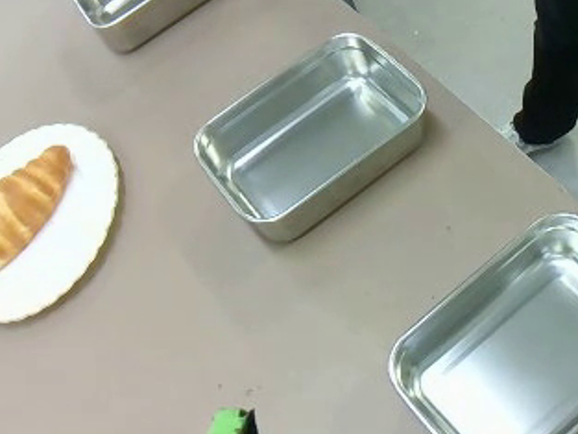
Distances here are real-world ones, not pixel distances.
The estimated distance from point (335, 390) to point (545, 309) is seven inches.
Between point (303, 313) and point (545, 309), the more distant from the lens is point (303, 313).
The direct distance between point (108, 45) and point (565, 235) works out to twenty-one inches.
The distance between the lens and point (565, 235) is eighteen inches.
